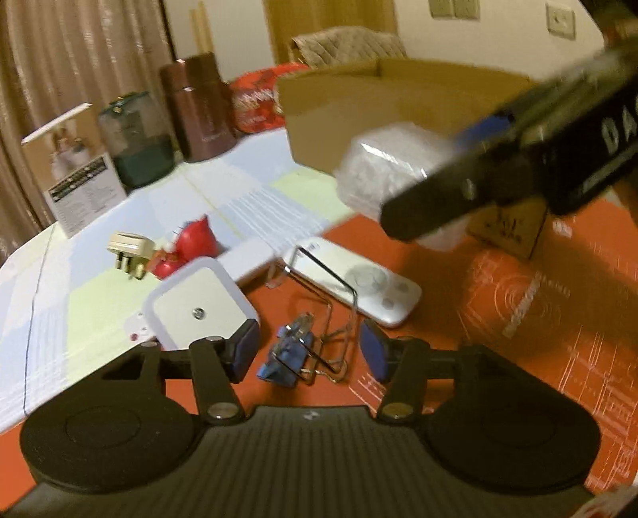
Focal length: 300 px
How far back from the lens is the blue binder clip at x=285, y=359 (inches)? 6.8
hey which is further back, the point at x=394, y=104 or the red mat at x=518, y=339 point at x=394, y=104
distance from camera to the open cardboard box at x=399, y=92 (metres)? 0.217
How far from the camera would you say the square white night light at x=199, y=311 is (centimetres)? 17.7
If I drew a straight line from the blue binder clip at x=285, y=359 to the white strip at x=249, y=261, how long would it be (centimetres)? 9.1
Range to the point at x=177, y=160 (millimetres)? 525
